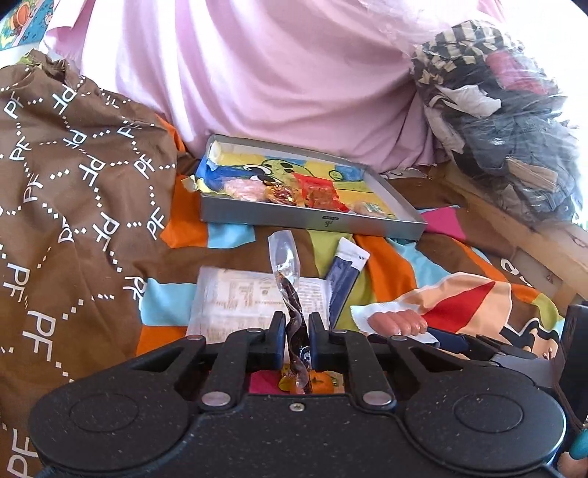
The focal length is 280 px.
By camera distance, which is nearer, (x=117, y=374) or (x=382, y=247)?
(x=117, y=374)

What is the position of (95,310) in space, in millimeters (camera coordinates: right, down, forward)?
(-146, 42, 157)

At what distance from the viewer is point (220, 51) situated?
0.400m

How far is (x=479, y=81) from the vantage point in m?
0.349

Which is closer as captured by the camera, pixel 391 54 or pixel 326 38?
pixel 326 38

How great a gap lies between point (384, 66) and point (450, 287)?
531 mm

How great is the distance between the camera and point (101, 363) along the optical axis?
139 mm

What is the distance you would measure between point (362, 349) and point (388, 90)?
2.161 feet

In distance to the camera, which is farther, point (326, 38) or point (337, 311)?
point (326, 38)

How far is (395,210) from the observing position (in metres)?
0.485

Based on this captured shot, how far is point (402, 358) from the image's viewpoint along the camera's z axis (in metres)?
0.080

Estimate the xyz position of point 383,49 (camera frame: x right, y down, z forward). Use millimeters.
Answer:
(206, -484, 495)

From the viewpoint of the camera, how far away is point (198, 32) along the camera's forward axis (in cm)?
36.1

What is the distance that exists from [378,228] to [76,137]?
42.8 centimetres

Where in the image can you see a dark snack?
[291, 313]

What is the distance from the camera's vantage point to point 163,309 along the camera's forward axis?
0.224m

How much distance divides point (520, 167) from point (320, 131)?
1.390 ft

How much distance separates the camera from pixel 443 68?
376 millimetres
